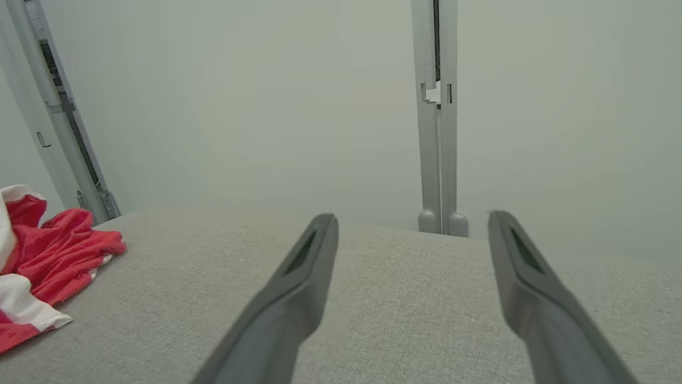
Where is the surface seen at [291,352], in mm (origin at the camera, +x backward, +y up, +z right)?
(-80, -33, -10)

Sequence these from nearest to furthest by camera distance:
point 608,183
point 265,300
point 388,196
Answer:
point 265,300, point 608,183, point 388,196

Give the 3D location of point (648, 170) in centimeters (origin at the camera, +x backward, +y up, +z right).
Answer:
(-56.6, 3.6, 52.1)

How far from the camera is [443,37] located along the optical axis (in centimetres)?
64.8

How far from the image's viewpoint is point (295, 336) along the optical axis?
8.3cm

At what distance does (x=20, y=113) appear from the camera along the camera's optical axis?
2.859 ft

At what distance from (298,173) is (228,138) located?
0.199 meters

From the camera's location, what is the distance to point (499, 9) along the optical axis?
0.588 meters

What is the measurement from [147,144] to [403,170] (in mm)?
729

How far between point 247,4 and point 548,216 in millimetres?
738

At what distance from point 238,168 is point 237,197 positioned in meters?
0.086

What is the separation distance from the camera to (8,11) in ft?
3.254

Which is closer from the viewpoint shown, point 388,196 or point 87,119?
point 388,196

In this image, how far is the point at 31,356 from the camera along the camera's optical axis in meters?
0.355

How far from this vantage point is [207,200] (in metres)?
1.084

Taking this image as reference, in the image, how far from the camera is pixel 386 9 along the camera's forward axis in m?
0.676

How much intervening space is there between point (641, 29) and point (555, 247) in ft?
1.332

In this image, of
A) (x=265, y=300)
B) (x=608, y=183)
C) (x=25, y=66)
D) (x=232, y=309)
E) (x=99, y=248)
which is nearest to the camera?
(x=265, y=300)

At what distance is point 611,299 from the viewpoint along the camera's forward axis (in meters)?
0.300

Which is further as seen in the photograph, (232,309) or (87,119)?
(87,119)

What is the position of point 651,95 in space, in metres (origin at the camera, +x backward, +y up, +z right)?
(-0.527, 0.154, 0.492)

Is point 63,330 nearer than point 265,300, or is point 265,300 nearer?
point 265,300

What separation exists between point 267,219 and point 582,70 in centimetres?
55.0
